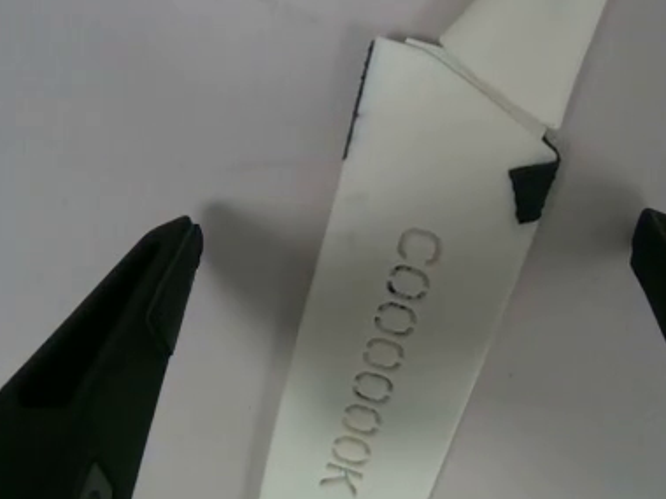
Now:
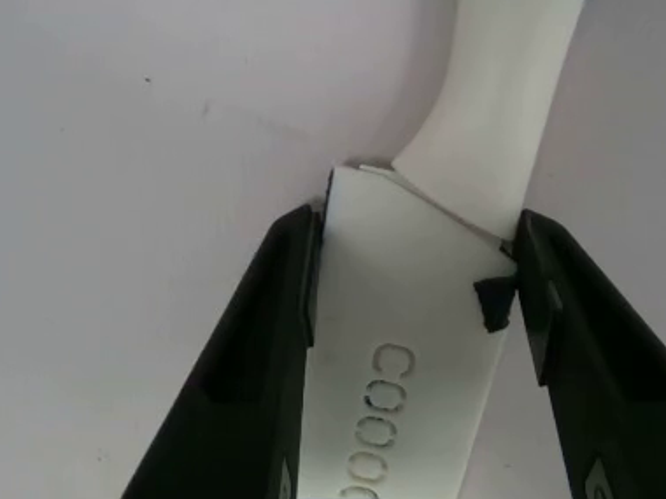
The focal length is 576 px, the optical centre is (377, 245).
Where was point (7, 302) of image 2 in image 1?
[55, 172]
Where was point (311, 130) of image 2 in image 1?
[349, 9]
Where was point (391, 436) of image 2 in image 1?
[411, 325]
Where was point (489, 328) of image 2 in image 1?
[520, 218]
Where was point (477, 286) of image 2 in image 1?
[512, 173]
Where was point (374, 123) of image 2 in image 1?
[412, 4]
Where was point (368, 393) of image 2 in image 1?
[392, 278]
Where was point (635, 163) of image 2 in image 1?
out of view
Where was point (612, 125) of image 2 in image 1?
[653, 16]
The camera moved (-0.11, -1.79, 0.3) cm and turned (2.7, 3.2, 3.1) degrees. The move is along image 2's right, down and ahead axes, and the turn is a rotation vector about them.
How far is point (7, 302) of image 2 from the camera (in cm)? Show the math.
Match in image 1: (55, 172)
Lens distortion: small
Without the rotation = (55, 172) rotated by (-2.7, -3.2, -3.1) degrees = (10, 216)
Parallax in y = 216 - 302 = -86 px
Pixels from centre = 216 - 245 = -29 px
Depth = (focal length * move down - pixels from centre * move ahead) / parallax = (576 * (-1.79) - (-29) * 0.3) / (-86) = (-1031.04 - (-8.7)) / (-86) = -1022.34 / (-86) = 11.9 cm
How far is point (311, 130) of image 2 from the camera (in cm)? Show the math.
Match in image 1: (349, 9)
Lens distortion: small
Without the rotation = (349, 9) rotated by (-2.7, -3.2, -3.1) degrees = (306, 42)
Parallax in y = 42 - 130 = -88 px
Pixels from centre = 42 - 245 = -203 px
Depth = (focal length * move down - pixels from centre * move ahead) / parallax = (576 * (-1.79) - (-203) * 0.3) / (-88) = (-1031.04 - (-60.9)) / (-88) = -970.14 / (-88) = 11.0 cm
